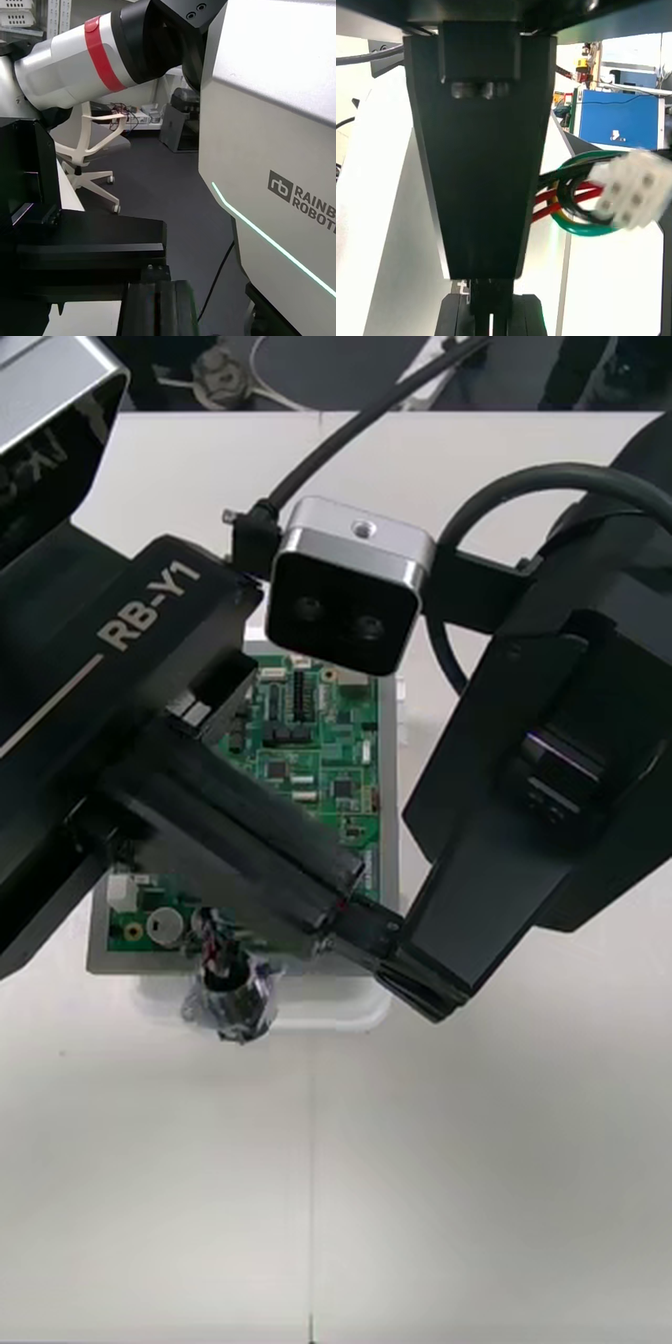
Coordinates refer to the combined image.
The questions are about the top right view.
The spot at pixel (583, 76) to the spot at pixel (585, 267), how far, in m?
2.767 meters
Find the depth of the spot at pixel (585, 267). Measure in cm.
22.6 centimeters
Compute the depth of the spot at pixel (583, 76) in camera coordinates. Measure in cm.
276.1 centimeters
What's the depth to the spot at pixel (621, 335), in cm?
22.8 centimeters
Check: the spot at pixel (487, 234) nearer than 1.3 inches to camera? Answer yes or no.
no
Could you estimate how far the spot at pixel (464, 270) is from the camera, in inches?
3.1 inches
